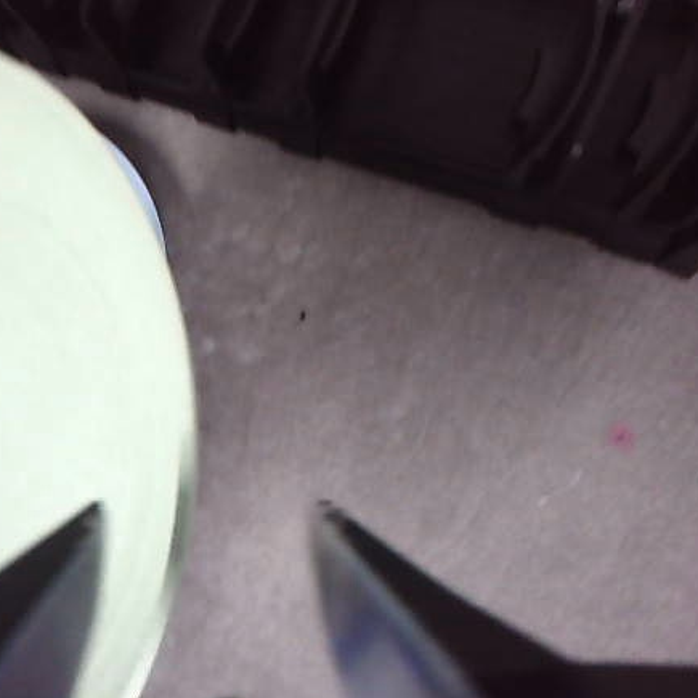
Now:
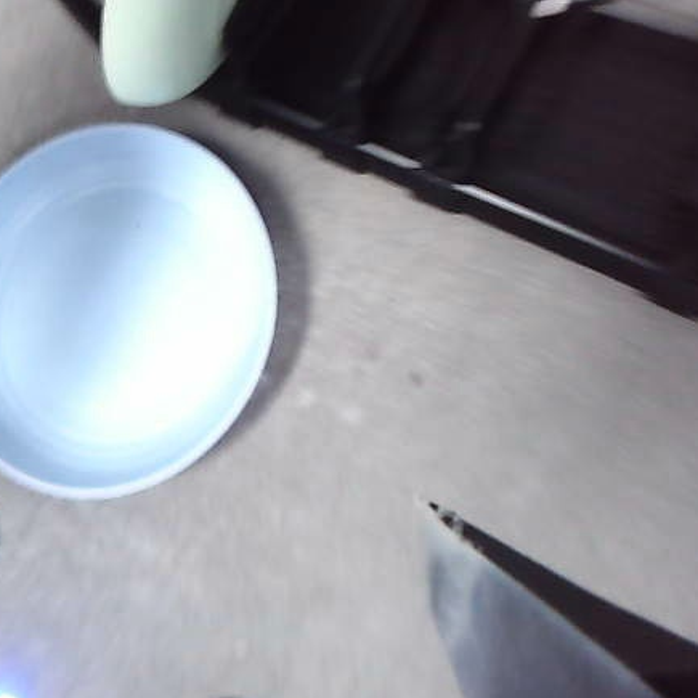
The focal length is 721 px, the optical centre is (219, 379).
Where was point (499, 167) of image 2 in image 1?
[353, 110]
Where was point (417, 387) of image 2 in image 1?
[306, 321]
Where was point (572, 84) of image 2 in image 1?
[408, 25]
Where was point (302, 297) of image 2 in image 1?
[196, 254]
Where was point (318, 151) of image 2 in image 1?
[194, 115]
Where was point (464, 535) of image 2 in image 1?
on the gripper
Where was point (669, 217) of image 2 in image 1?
[504, 136]
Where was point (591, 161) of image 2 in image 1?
[432, 94]
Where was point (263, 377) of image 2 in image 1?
hidden
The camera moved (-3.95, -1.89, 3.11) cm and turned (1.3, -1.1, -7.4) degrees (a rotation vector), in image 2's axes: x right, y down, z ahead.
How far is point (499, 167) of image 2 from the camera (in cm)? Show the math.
In image 1: (353, 110)
Lens distortion: small
Without the rotation = (353, 110) rotated by (-1.3, 1.1, 7.4) degrees = (399, 148)
Shift in x = 399 − 499 = -100 px
Pixels from centre = 399 − 219 = 180 px
Depth = (focal length × move right − pixels from centre × move ahead) / shift = (721 × (-3.95) − 180 × 3.11) / (-100) = (-2847.95 − 559.8) / (-100) = -3407.75 / (-100) = 34.1 cm
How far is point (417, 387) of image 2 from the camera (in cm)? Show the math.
In image 1: (306, 321)
Lens distortion: small
Without the rotation = (306, 321) rotated by (-1.3, 1.1, 7.4) degrees = (326, 350)
Shift in x = 326 − 417 = -91 px
Pixels from centre = 326 − 219 = 107 px
Depth = (focal length × move right − pixels from centre × move ahead) / shift = (721 × (-3.95) − 107 × 3.11) / (-91) = (-2847.95 − 332.77) / (-91) = -3180.72 / (-91) = 35.0 cm
